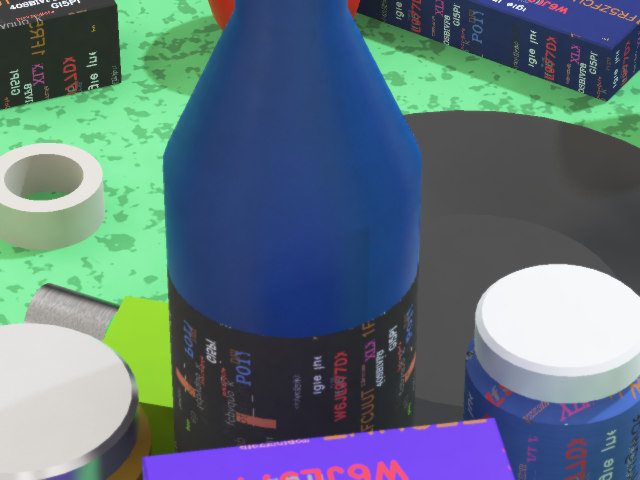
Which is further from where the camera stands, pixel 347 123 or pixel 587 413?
pixel 587 413

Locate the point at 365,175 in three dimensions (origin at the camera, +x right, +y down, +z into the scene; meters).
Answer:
(0.013, -0.018, 0.715)

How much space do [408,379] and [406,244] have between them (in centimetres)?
5.5

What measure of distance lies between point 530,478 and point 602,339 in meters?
0.052

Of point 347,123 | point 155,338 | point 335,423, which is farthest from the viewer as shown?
point 155,338

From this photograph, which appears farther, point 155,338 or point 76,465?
point 155,338

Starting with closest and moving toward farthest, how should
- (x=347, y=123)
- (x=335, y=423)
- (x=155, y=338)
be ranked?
(x=347, y=123) → (x=335, y=423) → (x=155, y=338)

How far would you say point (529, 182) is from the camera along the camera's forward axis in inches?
40.55

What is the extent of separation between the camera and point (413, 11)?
1.130 metres

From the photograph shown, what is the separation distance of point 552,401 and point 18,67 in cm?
37.4

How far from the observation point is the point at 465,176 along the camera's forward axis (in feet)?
3.390

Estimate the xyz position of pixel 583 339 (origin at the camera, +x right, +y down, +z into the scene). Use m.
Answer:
(0.082, 0.031, 0.793)

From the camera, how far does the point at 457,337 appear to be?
37.90 inches

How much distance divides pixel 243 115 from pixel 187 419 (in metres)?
0.116

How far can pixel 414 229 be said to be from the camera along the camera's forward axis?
2.438 feet

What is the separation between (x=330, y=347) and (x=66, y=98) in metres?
0.386

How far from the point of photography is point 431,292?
0.984 meters

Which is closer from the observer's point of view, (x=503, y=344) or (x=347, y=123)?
(x=347, y=123)

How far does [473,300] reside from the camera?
38.59 inches

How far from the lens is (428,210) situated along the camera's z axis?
1.024 m

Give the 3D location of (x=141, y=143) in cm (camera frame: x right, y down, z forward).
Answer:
(-7.5, -4.1, 107.0)

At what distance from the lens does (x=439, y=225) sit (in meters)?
1.018

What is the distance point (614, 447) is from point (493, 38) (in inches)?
13.59
